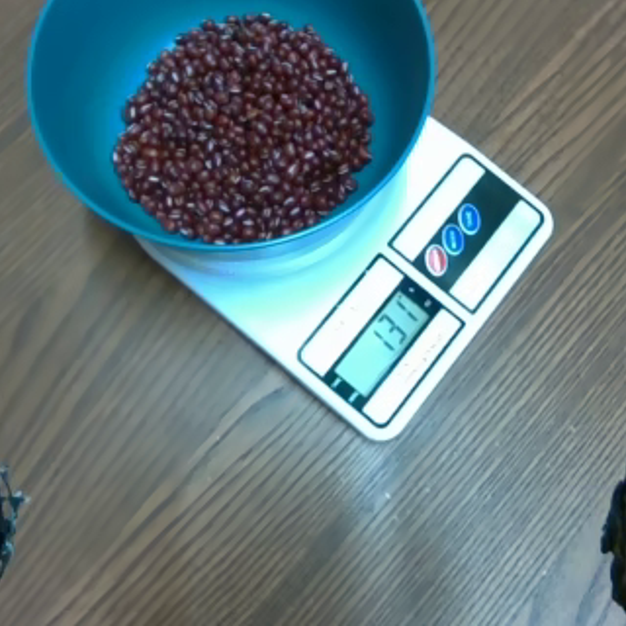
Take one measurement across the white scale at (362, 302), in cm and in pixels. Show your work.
True size ~ 15.0 cm
Opposite edges: (261, 347), (445, 128)
Apparent size = sqrt((445 - 261)**2 + (347 - 128)**2) = 286 px
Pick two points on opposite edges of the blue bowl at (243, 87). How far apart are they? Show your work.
True size ~ 16.5 cm
Opposite edges: (28, 87), (433, 87)
Apparent size = 433 - 28 = 405 px
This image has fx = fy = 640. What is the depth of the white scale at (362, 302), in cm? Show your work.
Distance from the camera = focal length * true size / apparent size = 640 * 15.0 / 286 = 33.6 cm
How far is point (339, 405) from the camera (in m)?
0.301
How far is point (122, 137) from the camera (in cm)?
30.7
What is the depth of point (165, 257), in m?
0.315
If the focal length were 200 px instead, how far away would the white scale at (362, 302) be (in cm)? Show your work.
Distance from the camera = focal length * true size / apparent size = 200 * 15.0 / 286 = 10.5 cm
